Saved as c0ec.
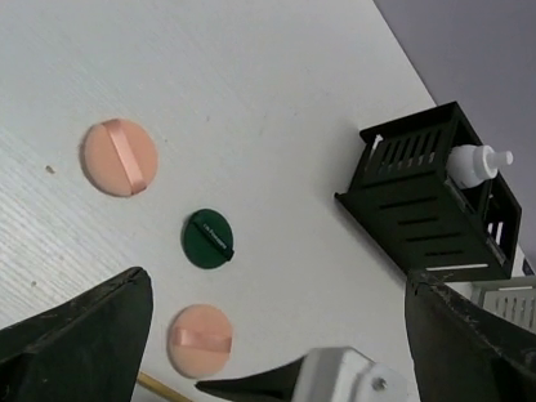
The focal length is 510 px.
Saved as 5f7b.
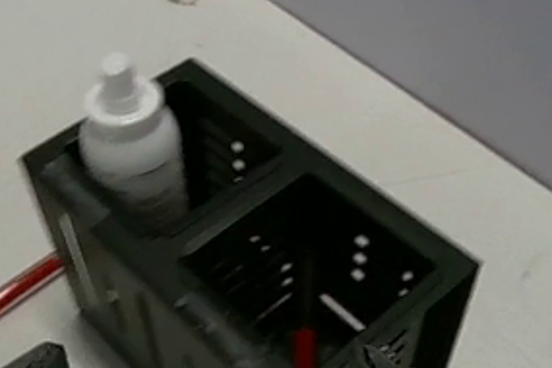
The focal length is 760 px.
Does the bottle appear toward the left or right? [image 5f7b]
left

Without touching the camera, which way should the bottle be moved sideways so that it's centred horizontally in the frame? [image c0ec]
left

